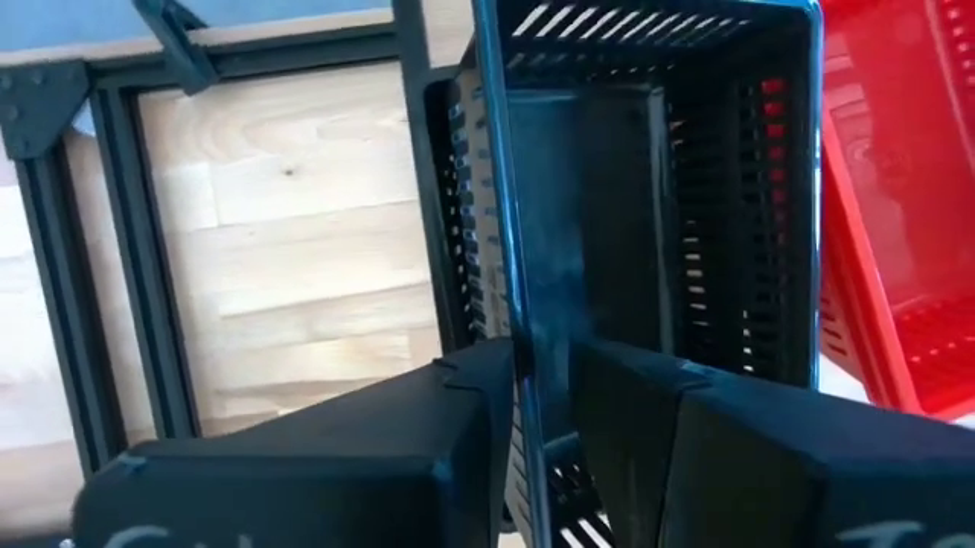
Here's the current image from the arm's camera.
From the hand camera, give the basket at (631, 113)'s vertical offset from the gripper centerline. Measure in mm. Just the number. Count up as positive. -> +51
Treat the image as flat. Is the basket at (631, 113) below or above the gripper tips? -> above
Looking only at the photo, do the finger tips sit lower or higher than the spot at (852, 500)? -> higher
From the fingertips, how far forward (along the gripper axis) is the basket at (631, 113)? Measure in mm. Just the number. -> 119
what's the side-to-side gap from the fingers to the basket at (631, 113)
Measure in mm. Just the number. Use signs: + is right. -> +47
